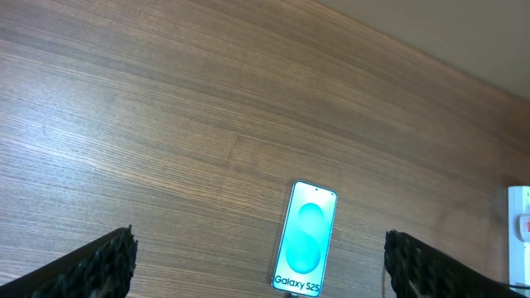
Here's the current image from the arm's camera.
> How far are you from the phone? Measure from the fingertips.
Roughly 0.296 meters.
